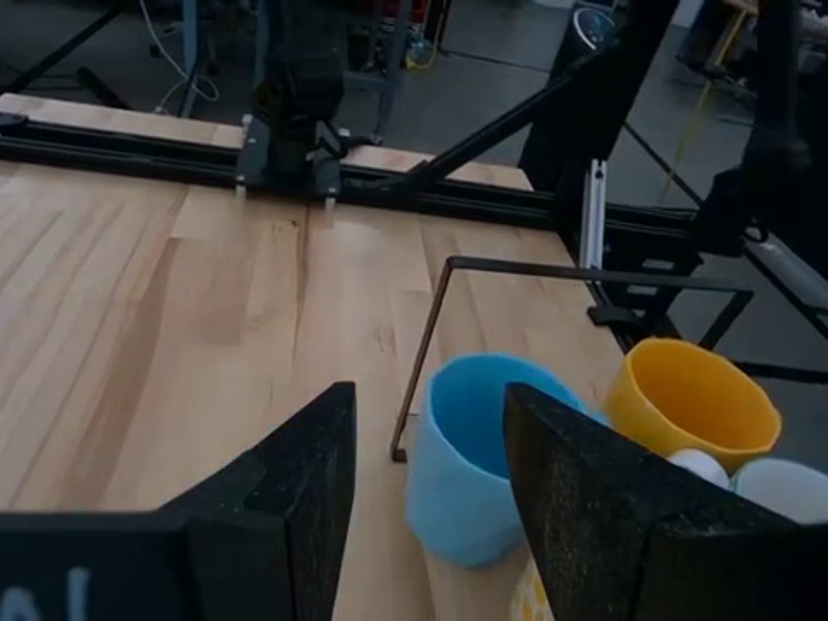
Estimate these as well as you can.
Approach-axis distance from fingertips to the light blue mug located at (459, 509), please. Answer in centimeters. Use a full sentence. The light blue mug located at (459, 509) lies ahead of the gripper tips, along the gripper axis, by 15.2 cm.
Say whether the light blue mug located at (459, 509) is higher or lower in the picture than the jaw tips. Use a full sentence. In the picture, the light blue mug located at (459, 509) appears lower than the jaw tips.
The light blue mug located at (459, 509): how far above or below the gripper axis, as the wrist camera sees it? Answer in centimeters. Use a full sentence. To bring the jaws onto the light blue mug located at (459, 509) vertically in the wrist view, the gripper should travel 14.6 cm down.
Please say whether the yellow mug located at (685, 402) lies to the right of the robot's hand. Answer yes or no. Yes.
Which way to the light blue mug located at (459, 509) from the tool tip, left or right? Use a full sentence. To center on the light blue mug located at (459, 509), the arm must translate right.
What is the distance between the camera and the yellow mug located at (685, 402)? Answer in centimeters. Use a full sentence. The camera sees the yellow mug located at (685, 402) at a depth of 36.2 cm.
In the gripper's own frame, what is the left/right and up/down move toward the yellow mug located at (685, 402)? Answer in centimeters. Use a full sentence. To line the gripper up with the yellow mug located at (685, 402) in its own frame, it should move 18.2 cm right and 12.1 cm down.
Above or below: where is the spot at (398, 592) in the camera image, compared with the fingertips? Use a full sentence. The spot at (398, 592) appears below the fingertips in the camera image.
